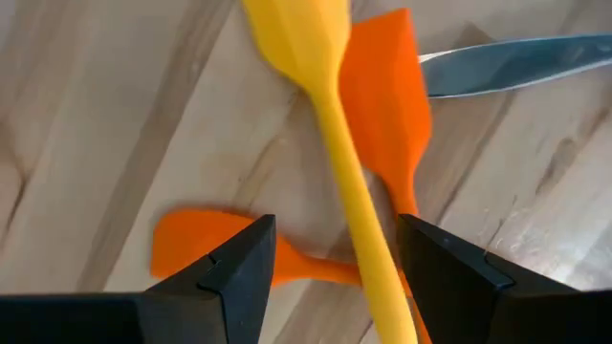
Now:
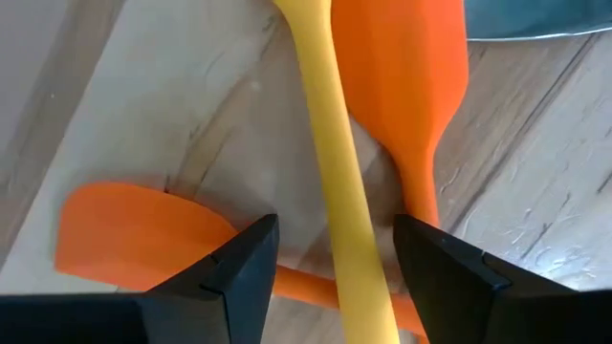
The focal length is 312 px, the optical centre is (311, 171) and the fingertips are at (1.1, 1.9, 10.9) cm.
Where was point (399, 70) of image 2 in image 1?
[383, 123]
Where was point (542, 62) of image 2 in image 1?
[482, 109]
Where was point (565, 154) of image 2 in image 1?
[508, 168]
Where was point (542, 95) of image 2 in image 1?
[485, 130]
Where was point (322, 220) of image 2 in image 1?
[342, 223]
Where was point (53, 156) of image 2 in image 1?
[144, 196]
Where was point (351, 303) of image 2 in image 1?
[370, 281]
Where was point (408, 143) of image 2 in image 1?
[394, 170]
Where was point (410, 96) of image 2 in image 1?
[393, 140]
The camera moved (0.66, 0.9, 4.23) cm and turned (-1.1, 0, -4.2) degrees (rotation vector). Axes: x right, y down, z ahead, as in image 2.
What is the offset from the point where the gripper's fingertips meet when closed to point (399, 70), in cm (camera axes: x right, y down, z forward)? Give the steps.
Same point in image 1: (383, 123)
Lens distortion: small
With the camera's turn undone = (383, 123) rotated by (1.1, 0, 4.2) degrees = (387, 122)
Shift in y = 122 - 70 = 52 px
Pixels from centre = 122 - 171 = -49 px
Depth = (focal length × move down - pixels from centre × move ahead) / shift = (312 × 0.9 - (-49) × 4.23) / 52 = (280.8 - (-207.27)) / 52 = 488.07 / 52 = 9.4 cm
Right of the camera = (x - centre x) × depth / focal length = (399 - 311) × 9.4 / 312 = 2.7 cm
Down from the camera = (y - centre y) × depth / focal length = (70 - 171) × 9.4 / 312 = -3.0 cm
Offset = (right, down, depth) - fingertips = (2.7, -3.0, 9.4) - (1.1, 1.9, 10.9) = (1.6, -4.9, -1.5) cm
Would the fingertips close on that exact spot? no
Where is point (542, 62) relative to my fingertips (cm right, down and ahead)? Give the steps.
Same point in image 1: (482, 109)
Lens distortion: small
With the camera's turn undone = (482, 109) rotated by (1.1, 0, 4.2) degrees = (487, 116)
Shift in x = 487 - 542 = -55 px
Pixels from centre = 487 - 311 = 176 px
Depth = (focal length × move right - pixels from centre × move ahead) / shift = (312 × 0.66 - 176 × 4.23) / (-55) = (205.92 - 744.48) / (-55) = -538.56 / (-55) = 9.8 cm
Right of the camera = (x - centre x) × depth / focal length = (542 - 311) × 9.8 / 312 = 7.3 cm
Down from the camera = (y - centre y) × depth / focal length = (62 - 171) × 9.8 / 312 = -3.4 cm
Offset = (right, down, depth) - fingertips = (7.3, -3.4, 9.8) - (1.1, 1.9, 10.9) = (6.2, -5.3, -1.1) cm
Would the fingertips close on that exact spot? no
